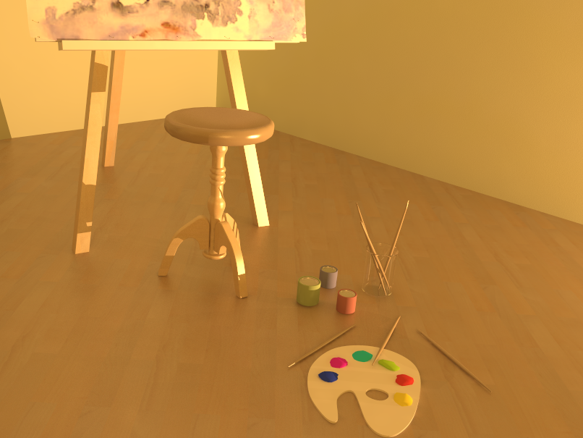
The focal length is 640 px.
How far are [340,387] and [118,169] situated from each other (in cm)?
196

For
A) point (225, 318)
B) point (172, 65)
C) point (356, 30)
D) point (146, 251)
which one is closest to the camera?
point (225, 318)

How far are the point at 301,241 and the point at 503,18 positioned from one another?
148 centimetres

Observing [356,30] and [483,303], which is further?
[356,30]

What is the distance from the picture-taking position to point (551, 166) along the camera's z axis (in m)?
3.01

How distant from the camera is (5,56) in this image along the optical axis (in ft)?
11.2

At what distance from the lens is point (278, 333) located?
1.89m

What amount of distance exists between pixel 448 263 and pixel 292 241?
23.4 inches

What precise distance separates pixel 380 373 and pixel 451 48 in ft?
6.66

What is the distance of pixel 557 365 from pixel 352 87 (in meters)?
2.22

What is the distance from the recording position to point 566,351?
6.36 feet

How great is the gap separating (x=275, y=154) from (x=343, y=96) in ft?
1.77

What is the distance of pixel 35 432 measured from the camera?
4.67ft

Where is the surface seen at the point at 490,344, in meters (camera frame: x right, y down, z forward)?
(0.59, 0.37, 1.94)

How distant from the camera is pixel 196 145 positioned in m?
3.72

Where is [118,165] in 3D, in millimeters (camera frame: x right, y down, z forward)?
(-890, -276, 3263)

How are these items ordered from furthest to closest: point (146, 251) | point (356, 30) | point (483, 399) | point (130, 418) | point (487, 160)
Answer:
point (356, 30), point (487, 160), point (146, 251), point (483, 399), point (130, 418)

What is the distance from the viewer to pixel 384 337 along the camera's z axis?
1.93 meters

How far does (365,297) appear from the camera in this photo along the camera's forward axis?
84.4 inches

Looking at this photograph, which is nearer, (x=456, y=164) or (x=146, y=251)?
(x=146, y=251)

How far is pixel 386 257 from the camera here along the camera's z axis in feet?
6.85

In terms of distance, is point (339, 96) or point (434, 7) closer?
point (434, 7)

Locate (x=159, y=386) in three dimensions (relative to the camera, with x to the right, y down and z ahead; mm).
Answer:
(-332, 420, 1614)
